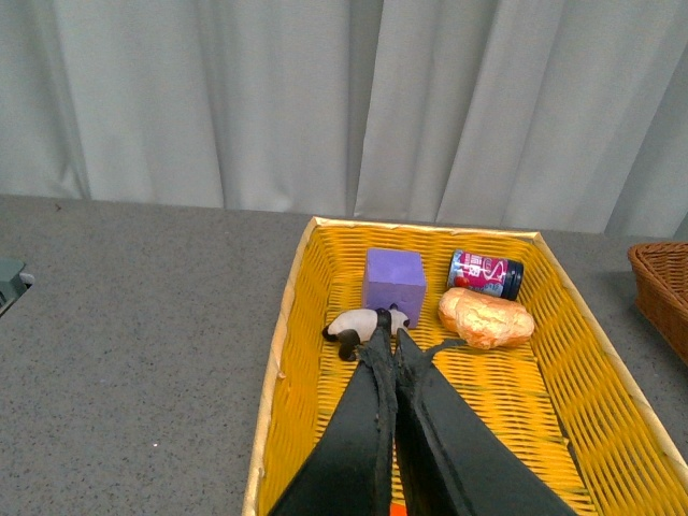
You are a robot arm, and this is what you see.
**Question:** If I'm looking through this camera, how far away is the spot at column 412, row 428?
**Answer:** approx. 0.077 meters

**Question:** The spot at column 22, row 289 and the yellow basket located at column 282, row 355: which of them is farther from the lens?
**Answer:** the spot at column 22, row 289

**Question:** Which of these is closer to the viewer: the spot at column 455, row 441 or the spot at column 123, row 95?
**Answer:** the spot at column 455, row 441

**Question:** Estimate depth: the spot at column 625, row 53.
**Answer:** approx. 0.507 meters

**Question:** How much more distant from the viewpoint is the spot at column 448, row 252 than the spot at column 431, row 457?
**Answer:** approx. 0.462 meters

